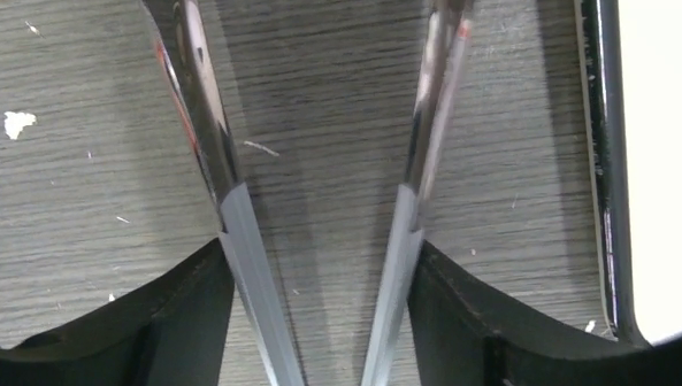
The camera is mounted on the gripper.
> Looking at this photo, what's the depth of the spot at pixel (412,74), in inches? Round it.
5 in
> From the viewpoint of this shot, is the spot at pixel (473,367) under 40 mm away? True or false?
false
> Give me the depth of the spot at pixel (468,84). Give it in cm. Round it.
12 cm
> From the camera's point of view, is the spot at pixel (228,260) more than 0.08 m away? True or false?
true
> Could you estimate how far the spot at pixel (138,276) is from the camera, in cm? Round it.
16 cm
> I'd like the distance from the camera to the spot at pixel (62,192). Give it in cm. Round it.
14 cm
